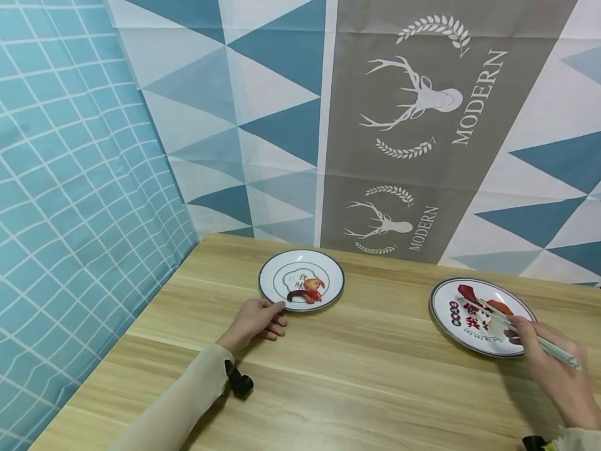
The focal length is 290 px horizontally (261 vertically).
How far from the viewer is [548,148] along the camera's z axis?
18.79 inches

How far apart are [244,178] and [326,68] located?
1.037ft

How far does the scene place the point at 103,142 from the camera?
20.81 inches

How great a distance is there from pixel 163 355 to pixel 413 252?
59.6cm

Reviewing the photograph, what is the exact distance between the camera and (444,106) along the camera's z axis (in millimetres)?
469

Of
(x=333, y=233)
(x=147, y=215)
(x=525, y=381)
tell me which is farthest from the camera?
(x=333, y=233)

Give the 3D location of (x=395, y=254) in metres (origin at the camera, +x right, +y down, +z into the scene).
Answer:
(0.243, 0.083, 0.742)

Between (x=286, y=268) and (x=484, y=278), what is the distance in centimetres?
46.6

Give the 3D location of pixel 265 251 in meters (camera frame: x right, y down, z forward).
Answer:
(-0.092, 0.076, 0.763)

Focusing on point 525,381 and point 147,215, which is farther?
point 147,215

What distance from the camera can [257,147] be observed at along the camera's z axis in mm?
609

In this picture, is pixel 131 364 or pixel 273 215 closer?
pixel 131 364

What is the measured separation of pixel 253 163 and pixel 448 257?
51.9 centimetres

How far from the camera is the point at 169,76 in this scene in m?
0.53

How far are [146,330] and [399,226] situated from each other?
1.950 feet

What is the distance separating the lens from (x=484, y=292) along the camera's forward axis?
0.62 m

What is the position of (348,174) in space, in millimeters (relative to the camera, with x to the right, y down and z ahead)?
(99, -118, 602)

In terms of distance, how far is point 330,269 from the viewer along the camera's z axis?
700mm

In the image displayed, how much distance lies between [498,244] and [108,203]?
810 mm

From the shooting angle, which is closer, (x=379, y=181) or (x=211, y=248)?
(x=379, y=181)

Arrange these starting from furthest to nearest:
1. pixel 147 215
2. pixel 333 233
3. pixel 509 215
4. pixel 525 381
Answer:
1. pixel 333 233
2. pixel 147 215
3. pixel 509 215
4. pixel 525 381

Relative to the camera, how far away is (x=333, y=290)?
25.75 inches

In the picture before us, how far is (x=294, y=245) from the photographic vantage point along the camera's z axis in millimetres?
783
